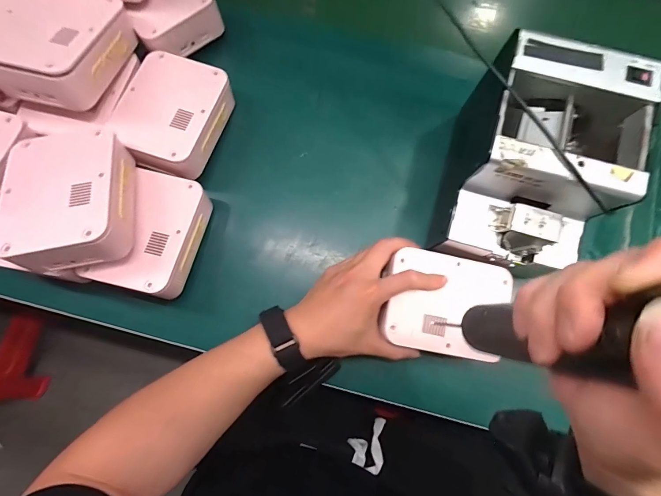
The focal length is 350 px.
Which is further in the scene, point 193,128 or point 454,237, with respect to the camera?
point 193,128

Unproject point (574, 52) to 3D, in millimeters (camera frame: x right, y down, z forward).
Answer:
(201, -161, 289)

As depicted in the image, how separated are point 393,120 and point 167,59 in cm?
27.5

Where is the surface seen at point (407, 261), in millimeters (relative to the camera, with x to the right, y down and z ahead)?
(78, 14, 357)

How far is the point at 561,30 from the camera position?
2.403 ft

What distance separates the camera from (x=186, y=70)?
0.398 m

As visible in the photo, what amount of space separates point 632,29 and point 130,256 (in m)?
0.936

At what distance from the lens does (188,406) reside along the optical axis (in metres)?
0.322

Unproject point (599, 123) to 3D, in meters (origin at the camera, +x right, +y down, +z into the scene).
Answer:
(0.247, -0.114, 0.323)

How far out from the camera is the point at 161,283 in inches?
13.77

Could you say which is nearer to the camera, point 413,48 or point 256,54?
point 256,54

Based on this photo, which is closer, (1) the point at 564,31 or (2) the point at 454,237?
(2) the point at 454,237

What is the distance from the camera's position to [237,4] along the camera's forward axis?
0.436m

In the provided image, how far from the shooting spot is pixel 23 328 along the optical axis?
0.907 metres

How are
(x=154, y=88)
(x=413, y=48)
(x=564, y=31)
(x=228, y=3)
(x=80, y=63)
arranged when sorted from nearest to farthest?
(x=80, y=63) < (x=154, y=88) < (x=228, y=3) < (x=413, y=48) < (x=564, y=31)

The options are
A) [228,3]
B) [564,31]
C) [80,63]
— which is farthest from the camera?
[564,31]

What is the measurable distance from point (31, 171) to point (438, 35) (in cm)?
60.0

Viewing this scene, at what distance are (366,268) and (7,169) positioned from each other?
35.1 cm

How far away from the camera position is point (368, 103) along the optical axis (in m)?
0.458

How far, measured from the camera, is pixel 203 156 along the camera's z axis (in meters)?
0.400

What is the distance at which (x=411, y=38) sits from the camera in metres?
0.578

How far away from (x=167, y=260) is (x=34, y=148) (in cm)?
16.7

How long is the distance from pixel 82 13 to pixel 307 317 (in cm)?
38.8
